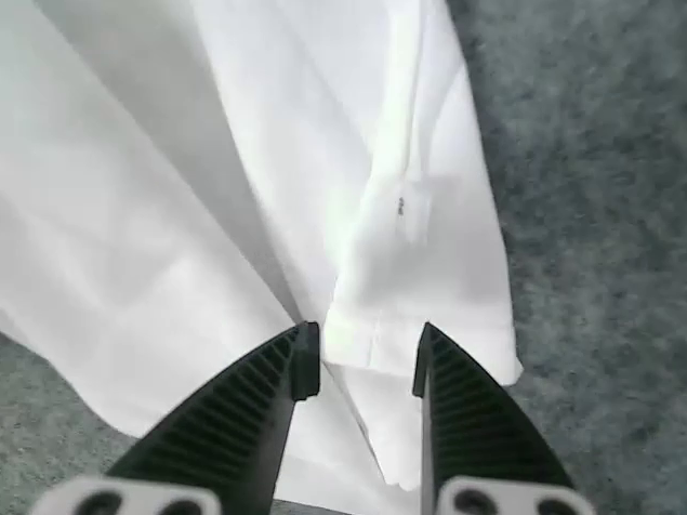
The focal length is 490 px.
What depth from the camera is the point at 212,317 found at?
15.8 centimetres

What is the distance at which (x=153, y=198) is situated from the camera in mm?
143

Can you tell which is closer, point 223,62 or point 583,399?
point 223,62

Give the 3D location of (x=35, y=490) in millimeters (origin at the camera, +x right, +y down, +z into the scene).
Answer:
(-144, 109, 230)

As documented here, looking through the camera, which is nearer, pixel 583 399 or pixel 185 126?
pixel 185 126

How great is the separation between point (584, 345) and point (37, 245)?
0.183 m

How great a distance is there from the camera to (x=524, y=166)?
0.133 metres

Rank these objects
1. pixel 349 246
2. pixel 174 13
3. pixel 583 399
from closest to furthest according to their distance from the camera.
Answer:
pixel 174 13 → pixel 349 246 → pixel 583 399

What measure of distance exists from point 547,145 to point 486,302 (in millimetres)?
48

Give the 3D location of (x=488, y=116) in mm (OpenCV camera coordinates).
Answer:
(38, -37, 127)

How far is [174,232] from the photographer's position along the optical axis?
14.7 cm

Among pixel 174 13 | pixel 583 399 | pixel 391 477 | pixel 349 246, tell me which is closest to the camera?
pixel 174 13

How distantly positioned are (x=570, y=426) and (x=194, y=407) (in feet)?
0.487

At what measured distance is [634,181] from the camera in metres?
0.133

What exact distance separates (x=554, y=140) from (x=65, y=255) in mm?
150

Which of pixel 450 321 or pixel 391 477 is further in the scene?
pixel 391 477

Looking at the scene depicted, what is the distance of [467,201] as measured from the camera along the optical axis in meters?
0.133

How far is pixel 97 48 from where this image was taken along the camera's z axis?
0.125 m

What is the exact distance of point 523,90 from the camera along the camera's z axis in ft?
0.404

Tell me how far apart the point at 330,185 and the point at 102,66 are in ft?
0.217

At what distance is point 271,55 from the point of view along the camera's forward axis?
0.123 meters

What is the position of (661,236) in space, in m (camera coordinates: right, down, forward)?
(0.093, -0.006, 0.141)

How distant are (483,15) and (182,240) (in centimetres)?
10.2
